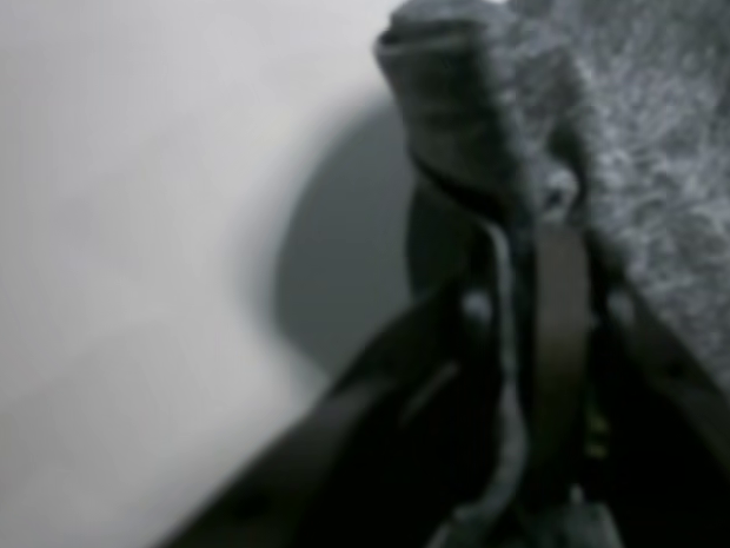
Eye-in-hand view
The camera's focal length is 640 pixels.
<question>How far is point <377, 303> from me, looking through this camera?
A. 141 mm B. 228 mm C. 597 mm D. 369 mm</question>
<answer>A</answer>
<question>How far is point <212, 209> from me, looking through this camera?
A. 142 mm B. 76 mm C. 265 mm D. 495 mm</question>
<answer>A</answer>
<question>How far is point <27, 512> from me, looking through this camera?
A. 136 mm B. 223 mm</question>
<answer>A</answer>
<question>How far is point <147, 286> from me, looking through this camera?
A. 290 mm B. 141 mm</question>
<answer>B</answer>
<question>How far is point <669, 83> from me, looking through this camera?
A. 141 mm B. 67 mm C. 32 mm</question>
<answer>A</answer>
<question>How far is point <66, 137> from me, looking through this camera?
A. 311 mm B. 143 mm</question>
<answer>B</answer>
